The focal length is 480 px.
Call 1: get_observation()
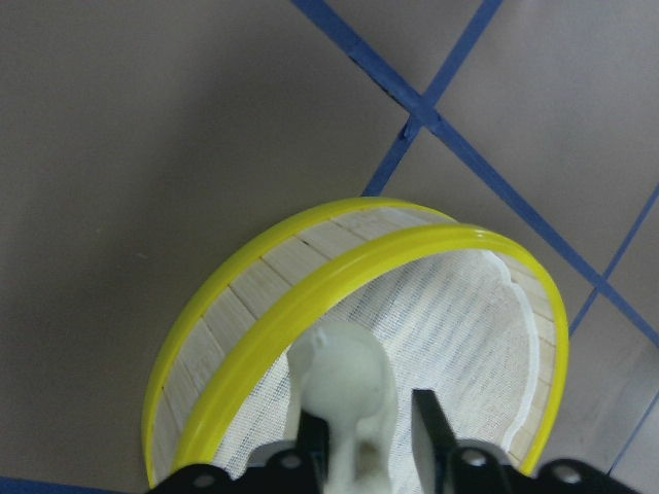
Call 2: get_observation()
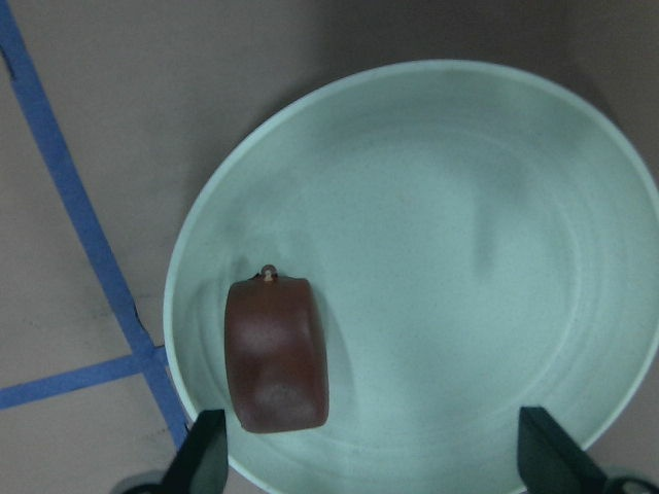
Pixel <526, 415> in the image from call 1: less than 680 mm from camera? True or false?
true
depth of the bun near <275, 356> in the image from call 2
169 mm
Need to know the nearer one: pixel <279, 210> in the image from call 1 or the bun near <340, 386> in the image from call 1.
the bun near <340, 386> in the image from call 1
